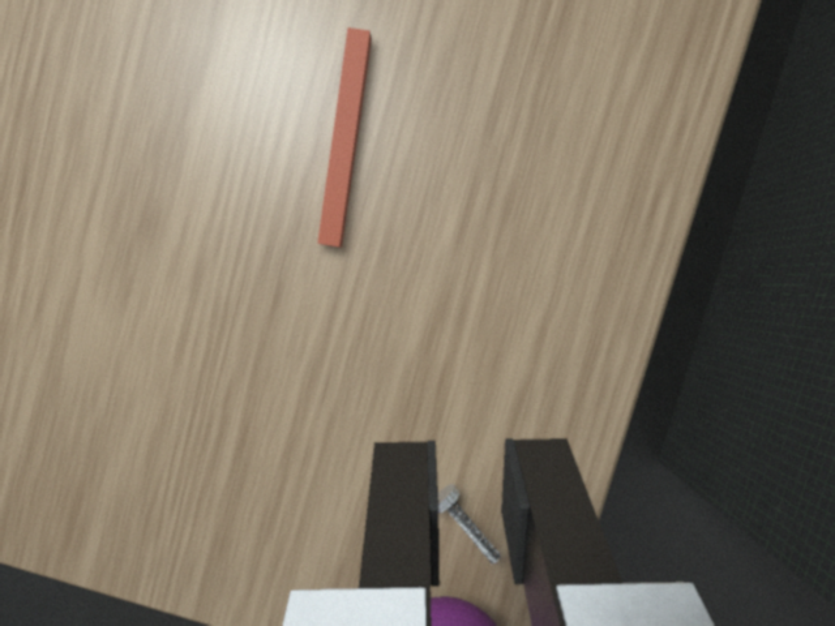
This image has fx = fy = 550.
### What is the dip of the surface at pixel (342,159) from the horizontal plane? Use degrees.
0

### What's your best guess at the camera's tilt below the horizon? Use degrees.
86

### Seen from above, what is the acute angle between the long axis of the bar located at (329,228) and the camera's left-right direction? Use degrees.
81

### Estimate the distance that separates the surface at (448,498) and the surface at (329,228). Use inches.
5.1

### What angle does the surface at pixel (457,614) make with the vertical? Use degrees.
7

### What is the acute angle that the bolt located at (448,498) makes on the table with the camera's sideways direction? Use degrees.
50

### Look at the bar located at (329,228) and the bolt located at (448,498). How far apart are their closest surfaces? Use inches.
4.6

